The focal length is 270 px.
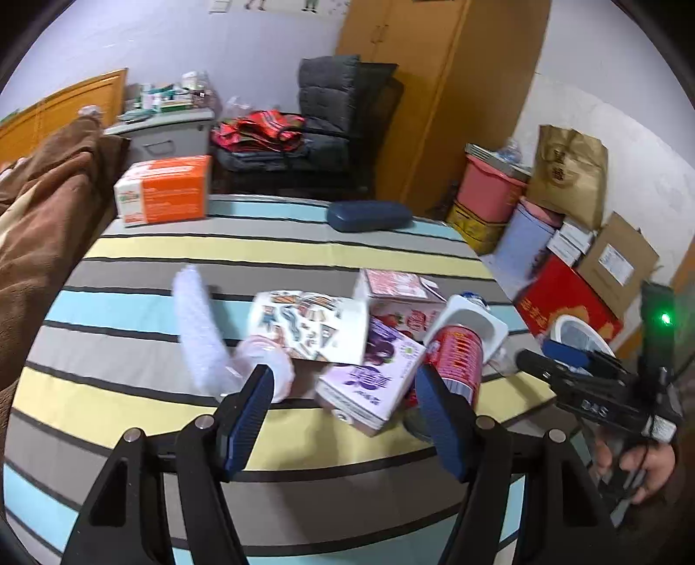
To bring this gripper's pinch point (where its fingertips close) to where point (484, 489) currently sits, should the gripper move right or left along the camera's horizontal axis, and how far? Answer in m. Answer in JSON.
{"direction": "right", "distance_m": 0.034}

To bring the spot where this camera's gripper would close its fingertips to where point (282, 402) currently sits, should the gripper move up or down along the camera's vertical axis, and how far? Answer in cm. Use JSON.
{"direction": "down", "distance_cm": 3.5}

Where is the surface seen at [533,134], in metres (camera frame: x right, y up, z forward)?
(0.806, 0.704, 0.758)

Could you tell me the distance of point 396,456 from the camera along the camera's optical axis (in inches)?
6.26

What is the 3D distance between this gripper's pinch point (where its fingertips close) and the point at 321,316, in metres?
0.052

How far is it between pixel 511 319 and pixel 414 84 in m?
0.813

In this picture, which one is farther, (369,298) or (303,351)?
(369,298)

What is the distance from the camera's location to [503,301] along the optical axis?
13.09 inches

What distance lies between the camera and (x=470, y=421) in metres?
0.074

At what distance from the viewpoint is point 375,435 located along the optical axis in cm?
16.8

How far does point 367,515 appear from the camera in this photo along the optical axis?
0.411ft

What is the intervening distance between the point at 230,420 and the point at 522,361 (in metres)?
0.219

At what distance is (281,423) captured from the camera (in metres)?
0.161

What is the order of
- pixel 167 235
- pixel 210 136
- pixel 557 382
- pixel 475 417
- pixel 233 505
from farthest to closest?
pixel 210 136
pixel 167 235
pixel 557 382
pixel 233 505
pixel 475 417

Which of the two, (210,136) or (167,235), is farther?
(210,136)

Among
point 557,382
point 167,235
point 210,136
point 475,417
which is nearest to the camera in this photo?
point 475,417

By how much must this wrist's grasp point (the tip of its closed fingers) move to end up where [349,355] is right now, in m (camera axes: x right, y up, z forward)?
(0.003, 0.000, 0.034)

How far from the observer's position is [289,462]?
5.61 inches

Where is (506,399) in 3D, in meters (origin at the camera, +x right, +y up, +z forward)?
(0.158, -0.096, 0.212)

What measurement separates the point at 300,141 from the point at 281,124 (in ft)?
0.577

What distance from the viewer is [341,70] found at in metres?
0.581

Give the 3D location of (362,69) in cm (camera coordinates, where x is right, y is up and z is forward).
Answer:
(5.6, 69.4, 58.3)

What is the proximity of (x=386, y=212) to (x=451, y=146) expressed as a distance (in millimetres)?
655

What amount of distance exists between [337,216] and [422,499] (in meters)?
0.325

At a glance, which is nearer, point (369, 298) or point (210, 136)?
point (369, 298)

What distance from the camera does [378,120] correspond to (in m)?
0.828
